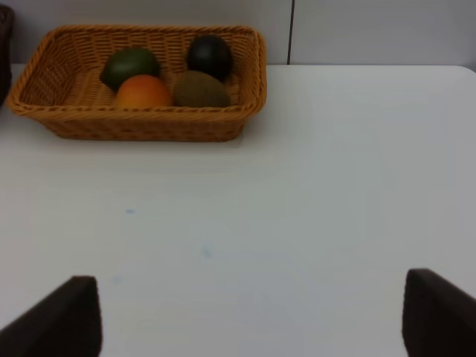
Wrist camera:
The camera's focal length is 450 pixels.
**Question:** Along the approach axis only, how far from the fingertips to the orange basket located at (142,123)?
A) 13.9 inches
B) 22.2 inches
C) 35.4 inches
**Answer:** A

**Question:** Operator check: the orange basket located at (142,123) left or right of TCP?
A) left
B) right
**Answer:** A

